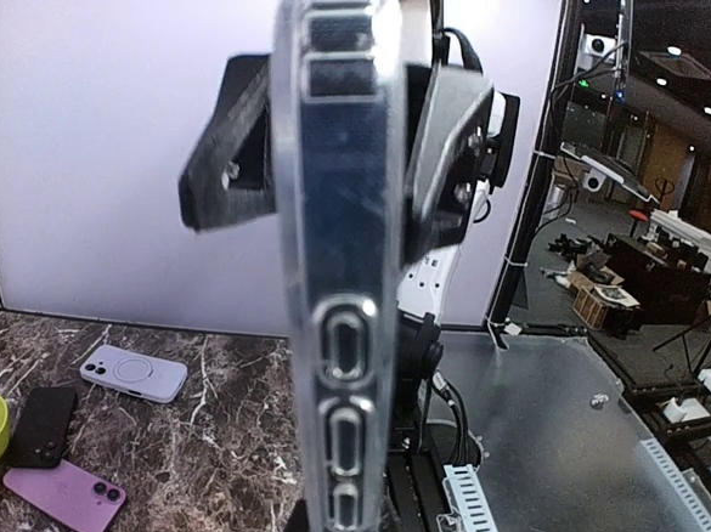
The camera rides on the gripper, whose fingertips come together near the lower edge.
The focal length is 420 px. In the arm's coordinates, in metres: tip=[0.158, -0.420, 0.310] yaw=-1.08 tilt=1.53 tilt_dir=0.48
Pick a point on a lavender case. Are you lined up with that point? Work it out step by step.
Lavender case: pixel (74, 497)
Where the gripper would land if it went straight down: below the picture
Error right in the picture ≈ -0.240 m
Error up in the picture ≈ 0.154 m
Picture right, in the arm's axes = (cos(yaw), sin(yaw)) = (cos(-1.08), sin(-1.08)) = (0.471, -0.882)
Picture up, in the arm's axes = (-sin(yaw), cos(yaw)) = (0.882, 0.471)
Move = error right × picture right + error up × picture up = -0.240 × (0.471, -0.882) + 0.154 × (0.882, 0.471) = (0.023, 0.284) m
New position = tip + move = (0.158, -0.420) + (0.023, 0.284) = (0.181, -0.136) m
Distance to move = √(0.023² + 0.284²) = 0.285 m
Lined up (within 0.02 m)? 0.285 ≥ 0.02, so no
